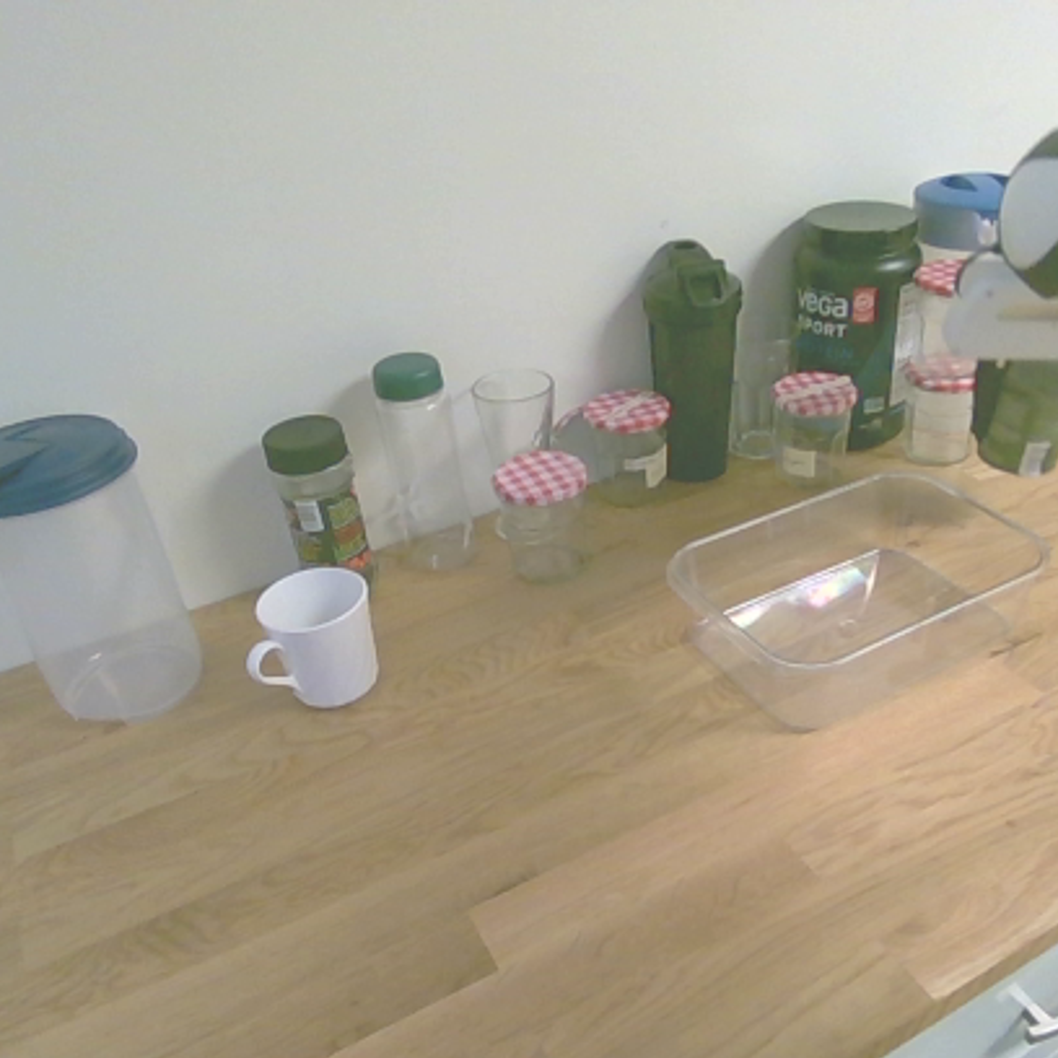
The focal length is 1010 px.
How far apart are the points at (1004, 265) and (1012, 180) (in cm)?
14.3
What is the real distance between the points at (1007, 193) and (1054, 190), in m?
0.044
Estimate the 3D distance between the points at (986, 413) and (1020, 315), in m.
0.105
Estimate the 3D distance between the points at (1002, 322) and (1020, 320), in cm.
1.4
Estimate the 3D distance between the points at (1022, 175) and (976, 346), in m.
0.202
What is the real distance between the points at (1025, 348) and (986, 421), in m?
0.082
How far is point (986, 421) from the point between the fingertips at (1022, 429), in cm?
4.6
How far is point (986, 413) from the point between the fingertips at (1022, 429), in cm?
5.2
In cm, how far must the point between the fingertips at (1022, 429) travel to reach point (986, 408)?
5.7
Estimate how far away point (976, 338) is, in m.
0.795
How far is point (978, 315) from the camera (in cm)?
77.8
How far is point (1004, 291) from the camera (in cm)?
76.2
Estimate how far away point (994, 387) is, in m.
0.843
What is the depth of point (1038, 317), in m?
0.780
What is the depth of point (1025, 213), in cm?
60.8
